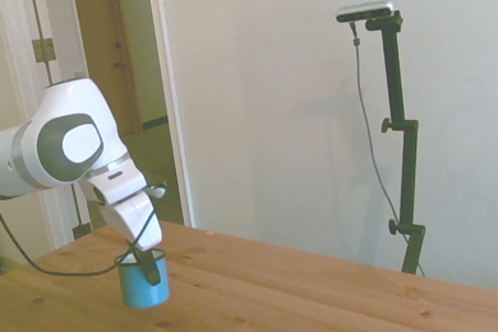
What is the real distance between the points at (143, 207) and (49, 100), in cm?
19.6
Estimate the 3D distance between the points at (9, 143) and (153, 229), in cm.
22.4
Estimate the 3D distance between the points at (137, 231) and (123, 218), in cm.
2.7
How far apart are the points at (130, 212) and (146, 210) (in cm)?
2.2
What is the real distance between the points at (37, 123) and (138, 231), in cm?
19.9
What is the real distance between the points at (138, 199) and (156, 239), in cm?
6.2
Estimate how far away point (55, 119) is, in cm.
65.6
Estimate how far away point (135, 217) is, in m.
0.702
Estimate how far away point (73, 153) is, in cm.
65.2
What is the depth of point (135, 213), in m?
0.702
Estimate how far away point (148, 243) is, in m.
0.710
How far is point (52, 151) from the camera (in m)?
0.634
